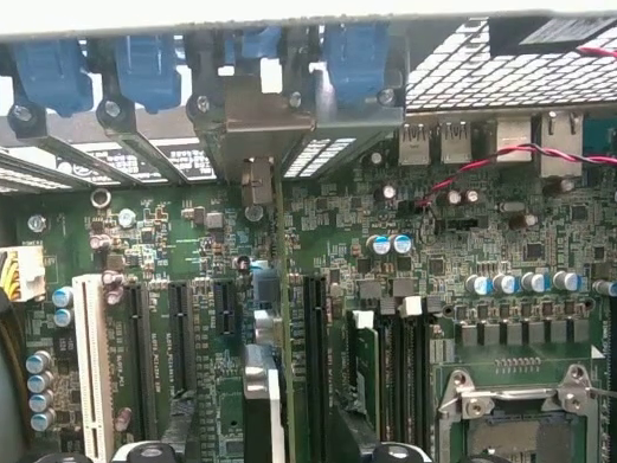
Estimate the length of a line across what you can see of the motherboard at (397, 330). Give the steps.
True size ≈ 27.1 cm
Opposite edges: (27, 368), (608, 309)
Size in the image = √((608 − 27)² + (368 − 309)²) = 584 px
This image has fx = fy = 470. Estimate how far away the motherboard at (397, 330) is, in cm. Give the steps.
Distance from the camera = focal length × true size / size in the image = 470 × 27.1 / 584 = 21.8 cm
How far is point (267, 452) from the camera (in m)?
0.147
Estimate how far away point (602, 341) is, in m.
0.218
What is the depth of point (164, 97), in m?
0.096
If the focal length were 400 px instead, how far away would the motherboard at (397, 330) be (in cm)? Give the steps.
Distance from the camera = focal length × true size / size in the image = 400 × 27.1 / 584 = 18.6 cm
